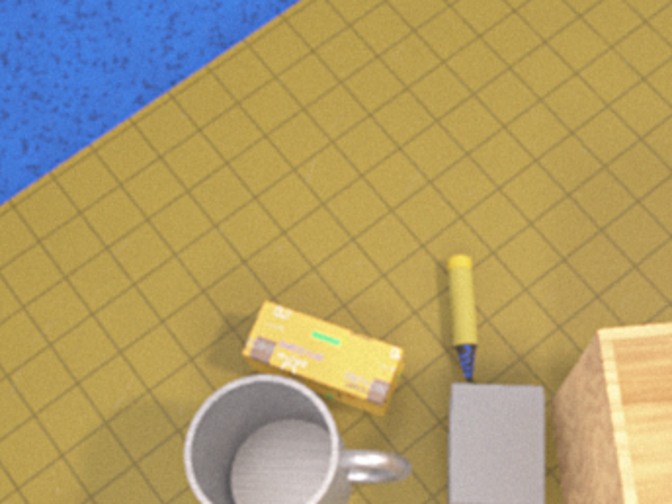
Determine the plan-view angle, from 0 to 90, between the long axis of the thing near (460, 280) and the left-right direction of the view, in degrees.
88
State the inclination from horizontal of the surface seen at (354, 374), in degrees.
0
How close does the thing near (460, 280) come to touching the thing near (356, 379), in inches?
1.3
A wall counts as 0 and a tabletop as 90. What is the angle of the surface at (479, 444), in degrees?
90
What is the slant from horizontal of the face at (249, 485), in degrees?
0
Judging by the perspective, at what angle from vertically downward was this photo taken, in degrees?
22
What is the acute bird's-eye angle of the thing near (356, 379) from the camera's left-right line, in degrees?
22
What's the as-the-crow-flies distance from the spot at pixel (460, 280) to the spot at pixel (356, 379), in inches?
3.9
